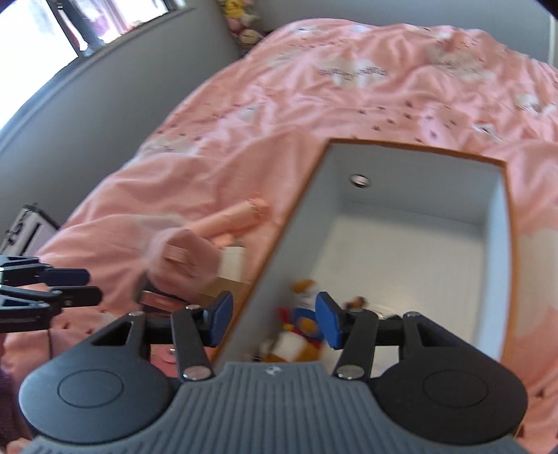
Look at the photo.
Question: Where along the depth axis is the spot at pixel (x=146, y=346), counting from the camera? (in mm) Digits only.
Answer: 75

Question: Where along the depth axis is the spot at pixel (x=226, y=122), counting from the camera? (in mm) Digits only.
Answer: 577

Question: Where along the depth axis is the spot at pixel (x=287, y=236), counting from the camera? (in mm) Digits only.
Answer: 259

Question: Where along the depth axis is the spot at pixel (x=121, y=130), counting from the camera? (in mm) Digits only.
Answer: 1332

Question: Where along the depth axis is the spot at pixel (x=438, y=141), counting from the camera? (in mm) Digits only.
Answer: 355

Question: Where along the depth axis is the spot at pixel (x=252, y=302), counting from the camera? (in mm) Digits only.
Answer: 225

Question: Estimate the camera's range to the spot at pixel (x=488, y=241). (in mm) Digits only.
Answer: 231

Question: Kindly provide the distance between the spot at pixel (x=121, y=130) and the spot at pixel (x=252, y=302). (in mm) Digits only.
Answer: 1612

